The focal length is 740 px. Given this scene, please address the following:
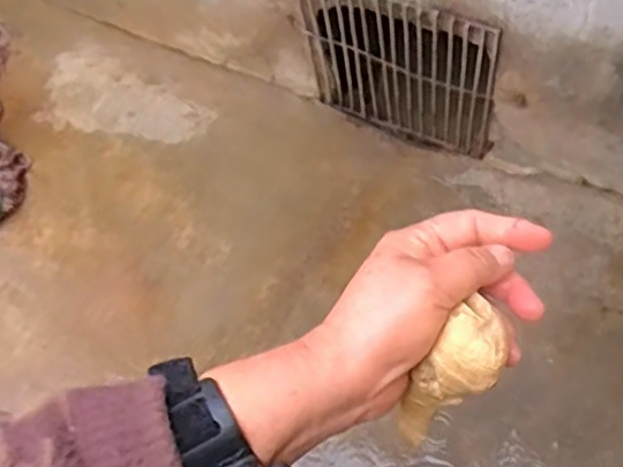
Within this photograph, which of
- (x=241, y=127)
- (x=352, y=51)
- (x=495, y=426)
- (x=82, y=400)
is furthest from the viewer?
(x=241, y=127)

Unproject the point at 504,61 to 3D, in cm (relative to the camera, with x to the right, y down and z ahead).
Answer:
(20.6, -18.2, 77.5)

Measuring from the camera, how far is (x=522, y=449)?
732 mm

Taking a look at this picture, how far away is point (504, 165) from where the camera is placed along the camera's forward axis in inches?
36.08

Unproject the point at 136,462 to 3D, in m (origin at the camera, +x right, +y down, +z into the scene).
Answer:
(-0.068, 0.093, 0.314)

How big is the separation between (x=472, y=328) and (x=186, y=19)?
28.87 inches

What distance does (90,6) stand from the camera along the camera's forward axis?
1.04m

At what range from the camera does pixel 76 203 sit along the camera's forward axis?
0.94m

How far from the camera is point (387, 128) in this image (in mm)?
980

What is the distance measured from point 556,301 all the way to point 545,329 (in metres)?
0.04

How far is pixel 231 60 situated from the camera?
100.2cm

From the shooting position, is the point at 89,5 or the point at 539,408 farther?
the point at 89,5

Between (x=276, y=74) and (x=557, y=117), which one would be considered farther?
(x=276, y=74)

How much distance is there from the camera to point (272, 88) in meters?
1.01

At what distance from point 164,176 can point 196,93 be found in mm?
125

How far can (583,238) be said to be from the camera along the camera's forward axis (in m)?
0.83

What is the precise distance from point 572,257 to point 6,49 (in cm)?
74.8

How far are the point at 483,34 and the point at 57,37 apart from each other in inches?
22.59

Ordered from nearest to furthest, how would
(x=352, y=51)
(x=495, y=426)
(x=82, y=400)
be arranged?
(x=82, y=400) → (x=495, y=426) → (x=352, y=51)

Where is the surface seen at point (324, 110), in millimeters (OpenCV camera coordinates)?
(23, -157, 984)

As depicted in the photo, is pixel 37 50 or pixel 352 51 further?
pixel 37 50

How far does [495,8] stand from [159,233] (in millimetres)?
457

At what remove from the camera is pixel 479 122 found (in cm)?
87.3
